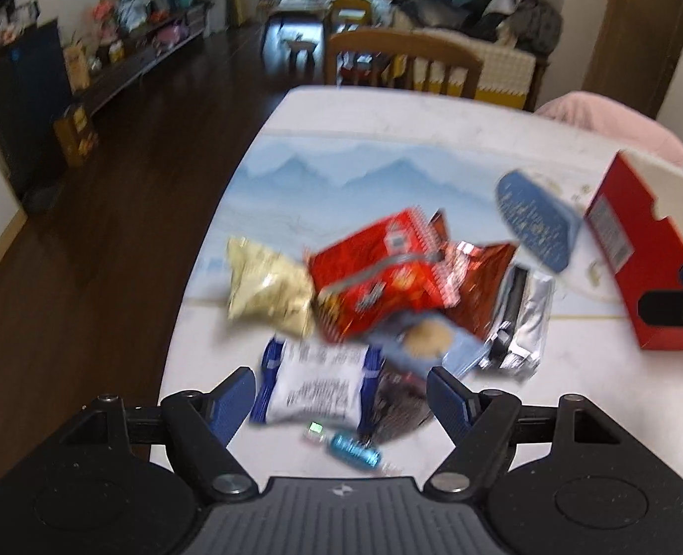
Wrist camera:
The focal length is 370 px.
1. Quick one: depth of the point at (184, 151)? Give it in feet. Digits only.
6
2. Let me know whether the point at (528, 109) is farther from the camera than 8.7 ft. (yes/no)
no
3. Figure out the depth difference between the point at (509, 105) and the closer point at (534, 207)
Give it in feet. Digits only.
5
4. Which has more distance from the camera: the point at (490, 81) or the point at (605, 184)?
point at (490, 81)
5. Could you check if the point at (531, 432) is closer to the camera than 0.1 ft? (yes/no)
no
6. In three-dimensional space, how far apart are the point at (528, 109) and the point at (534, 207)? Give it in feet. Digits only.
6
